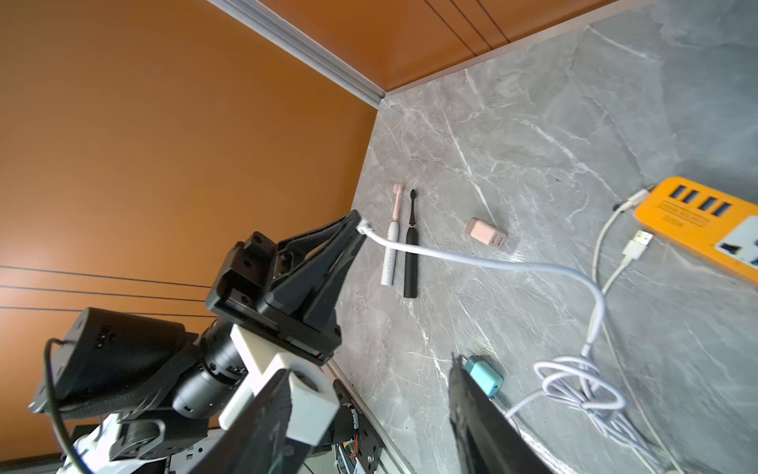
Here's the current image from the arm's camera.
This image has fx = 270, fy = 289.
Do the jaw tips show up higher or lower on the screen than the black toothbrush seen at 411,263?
lower
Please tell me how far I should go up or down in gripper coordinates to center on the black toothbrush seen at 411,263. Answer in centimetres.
down by 20.4 centimetres
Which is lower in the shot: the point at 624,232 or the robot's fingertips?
the robot's fingertips
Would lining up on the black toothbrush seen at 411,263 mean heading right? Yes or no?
yes
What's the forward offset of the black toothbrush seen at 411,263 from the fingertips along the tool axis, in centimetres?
38.9 centimetres
